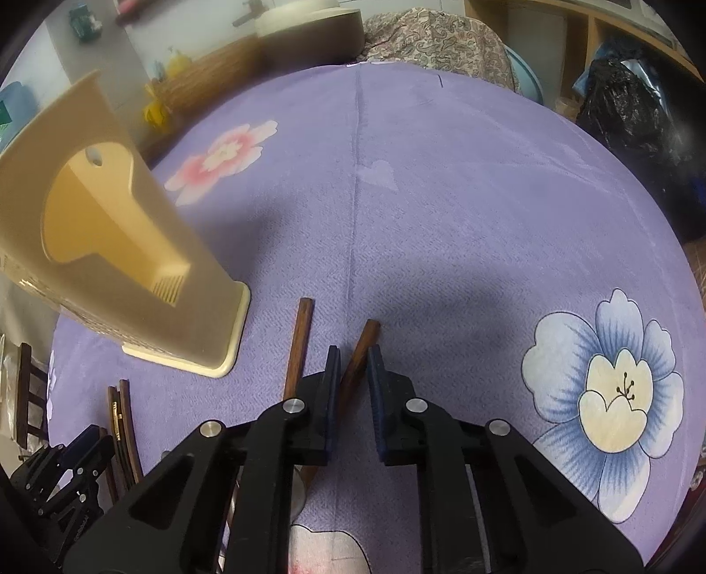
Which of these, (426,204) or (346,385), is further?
(426,204)

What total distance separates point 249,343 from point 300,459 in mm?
98

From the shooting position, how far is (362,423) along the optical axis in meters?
0.114

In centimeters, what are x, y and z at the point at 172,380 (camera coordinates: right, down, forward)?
(-12.1, 6.4, 14.4)

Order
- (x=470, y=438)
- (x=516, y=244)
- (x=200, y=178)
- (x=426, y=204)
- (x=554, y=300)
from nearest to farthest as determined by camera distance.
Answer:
1. (x=470, y=438)
2. (x=554, y=300)
3. (x=516, y=244)
4. (x=426, y=204)
5. (x=200, y=178)

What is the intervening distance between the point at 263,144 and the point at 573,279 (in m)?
0.317

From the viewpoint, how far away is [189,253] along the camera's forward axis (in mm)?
113

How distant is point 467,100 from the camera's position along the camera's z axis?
236 mm

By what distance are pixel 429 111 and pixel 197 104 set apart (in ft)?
2.117

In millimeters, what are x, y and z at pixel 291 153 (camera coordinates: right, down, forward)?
(-60, -129, 239)

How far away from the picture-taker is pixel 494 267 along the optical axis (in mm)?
138

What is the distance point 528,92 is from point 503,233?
2.803ft

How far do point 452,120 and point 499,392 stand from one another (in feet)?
0.786

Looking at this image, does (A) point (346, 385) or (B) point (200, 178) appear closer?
(A) point (346, 385)

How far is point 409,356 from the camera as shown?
126mm

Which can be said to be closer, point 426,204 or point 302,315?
point 302,315

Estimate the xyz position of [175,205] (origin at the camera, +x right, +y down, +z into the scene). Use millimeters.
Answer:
(-202, -90, 251)

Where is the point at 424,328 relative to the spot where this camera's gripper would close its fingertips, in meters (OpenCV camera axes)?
(0.034, -0.015, 0.003)

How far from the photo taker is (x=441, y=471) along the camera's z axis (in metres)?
0.048

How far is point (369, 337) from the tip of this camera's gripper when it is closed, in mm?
13

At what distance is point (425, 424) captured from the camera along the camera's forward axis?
6.6 centimetres

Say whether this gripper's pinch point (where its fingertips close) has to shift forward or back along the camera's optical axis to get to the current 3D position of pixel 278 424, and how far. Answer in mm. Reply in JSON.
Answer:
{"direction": "back", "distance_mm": 63}

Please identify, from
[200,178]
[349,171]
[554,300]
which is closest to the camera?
[554,300]

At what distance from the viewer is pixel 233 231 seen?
20.0cm

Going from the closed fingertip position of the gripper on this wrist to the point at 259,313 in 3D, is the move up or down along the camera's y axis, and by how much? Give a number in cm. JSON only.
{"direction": "up", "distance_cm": 1.9}

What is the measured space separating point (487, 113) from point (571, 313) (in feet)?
0.730

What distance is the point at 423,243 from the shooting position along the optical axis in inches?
6.12
